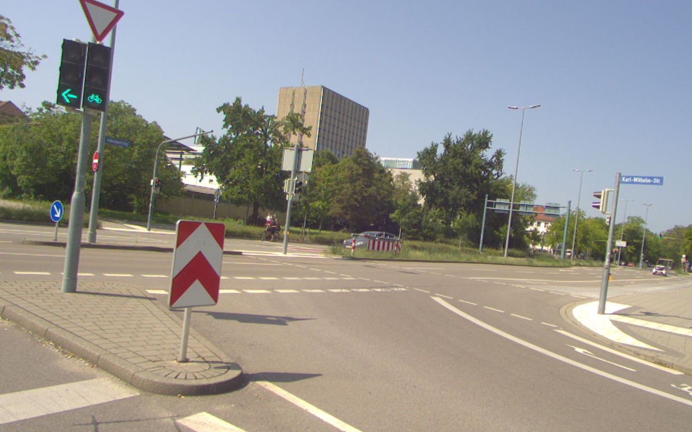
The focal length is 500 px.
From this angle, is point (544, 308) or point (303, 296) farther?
point (544, 308)

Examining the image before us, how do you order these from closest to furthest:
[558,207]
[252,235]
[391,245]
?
1. [391,245]
2. [252,235]
3. [558,207]

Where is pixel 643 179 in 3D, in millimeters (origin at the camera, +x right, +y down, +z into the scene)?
(7414, -871, 12148)

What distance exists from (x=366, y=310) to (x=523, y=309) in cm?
479

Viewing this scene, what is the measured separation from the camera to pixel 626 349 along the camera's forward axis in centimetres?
901

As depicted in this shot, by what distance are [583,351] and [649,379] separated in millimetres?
1393

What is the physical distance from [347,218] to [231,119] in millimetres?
21167

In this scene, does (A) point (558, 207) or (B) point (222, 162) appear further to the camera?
(A) point (558, 207)

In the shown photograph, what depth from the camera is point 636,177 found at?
12015 millimetres

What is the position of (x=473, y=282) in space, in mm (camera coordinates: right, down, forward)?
(4329, 2180, 16743)

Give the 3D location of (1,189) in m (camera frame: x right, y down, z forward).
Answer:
(-26.95, -1.92, 40.69)

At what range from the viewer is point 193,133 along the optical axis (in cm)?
2819

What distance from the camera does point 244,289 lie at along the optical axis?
9.70m

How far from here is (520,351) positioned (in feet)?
25.1

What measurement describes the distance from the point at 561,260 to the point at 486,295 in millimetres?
41882

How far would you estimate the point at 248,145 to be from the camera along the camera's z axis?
156 ft

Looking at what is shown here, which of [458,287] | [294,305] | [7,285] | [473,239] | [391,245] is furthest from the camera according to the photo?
[473,239]

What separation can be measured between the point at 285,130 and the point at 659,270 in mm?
59263

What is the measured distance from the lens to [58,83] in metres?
6.52

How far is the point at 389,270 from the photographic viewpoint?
1843 cm

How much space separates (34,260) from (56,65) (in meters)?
5.28

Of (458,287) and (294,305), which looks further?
(458,287)

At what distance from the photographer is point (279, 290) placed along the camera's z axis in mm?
9999
